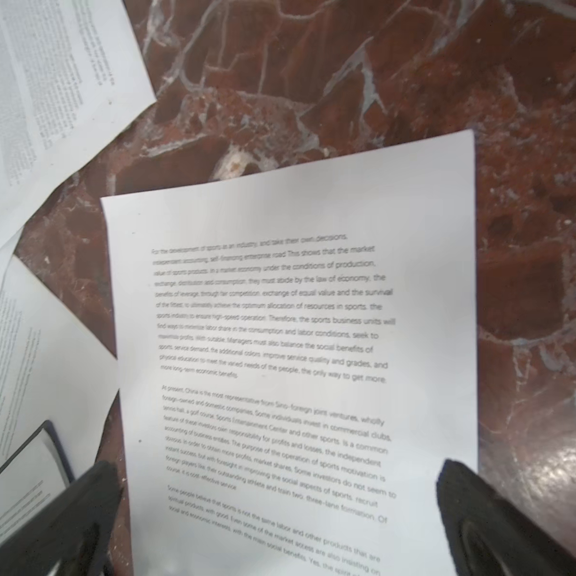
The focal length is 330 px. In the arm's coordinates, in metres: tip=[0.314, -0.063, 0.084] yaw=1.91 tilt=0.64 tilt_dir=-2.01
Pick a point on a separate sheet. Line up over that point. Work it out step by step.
Separate sheet: pixel (294, 281)
Where the gripper would land: (341, 393)
Offset right in the image ≈ -0.025 m
Offset up in the image ≈ 0.052 m
Image right, in the arm's axes = (cos(yaw), sin(yaw)) = (cos(1.91), sin(1.91)) = (-0.333, 0.943)
Image up, in the arm's axes = (-sin(yaw), cos(yaw)) = (-0.943, -0.333)
Move = offset right × image right + offset up × image up = -0.025 × (-0.333, 0.943) + 0.052 × (-0.943, -0.333) = (-0.041, -0.041) m
Target = tip + move = (0.314, -0.063) + (-0.041, -0.041) = (0.273, -0.104) m
Length of the move = √((-0.041)² + (-0.041)²) = 0.058 m
Lined up already (within 0.02 m)? 0.058 ≥ 0.02, so no
